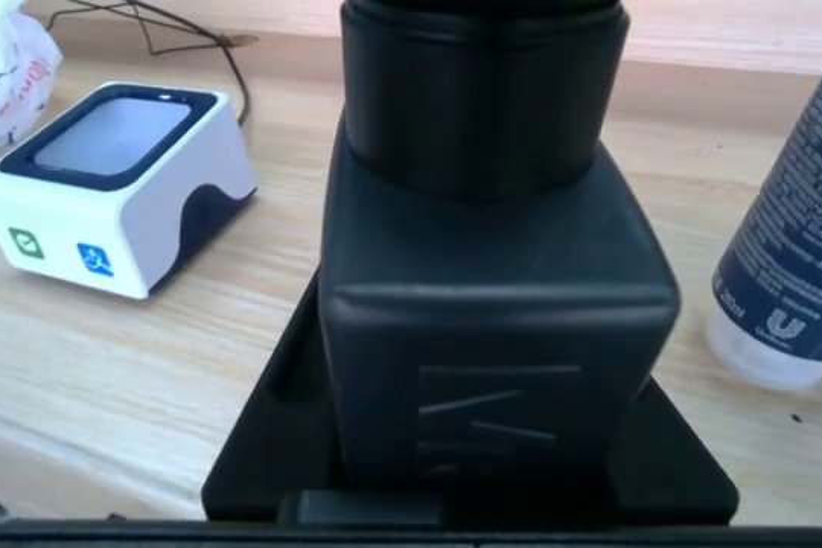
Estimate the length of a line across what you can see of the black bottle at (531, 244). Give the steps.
Actual span ≈ 3.9 cm
Edge pixels: (323, 244), (658, 244)
Span in the image = 658 - 323 = 335 px
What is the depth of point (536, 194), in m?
0.06
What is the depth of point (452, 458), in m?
0.07
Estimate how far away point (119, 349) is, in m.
0.24
